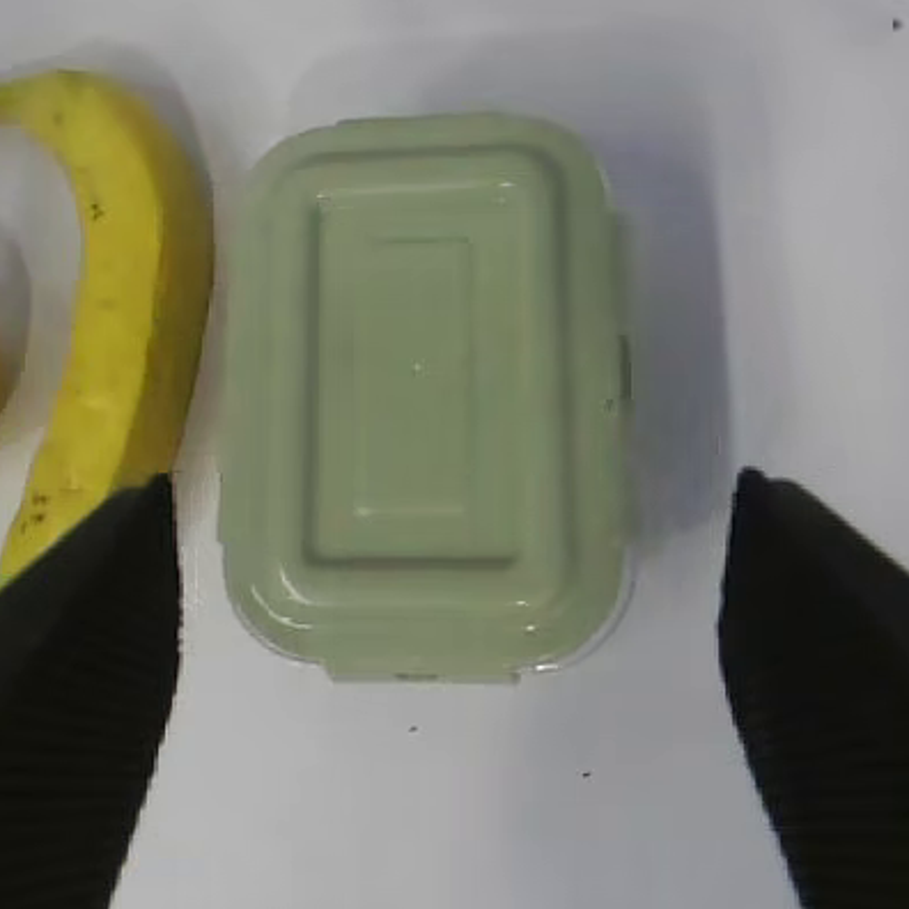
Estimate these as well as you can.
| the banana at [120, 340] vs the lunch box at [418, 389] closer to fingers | The lunch box. |
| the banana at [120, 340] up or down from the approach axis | Down. |
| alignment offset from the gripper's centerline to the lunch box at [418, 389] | 5 mm to the left, 62 mm down. |
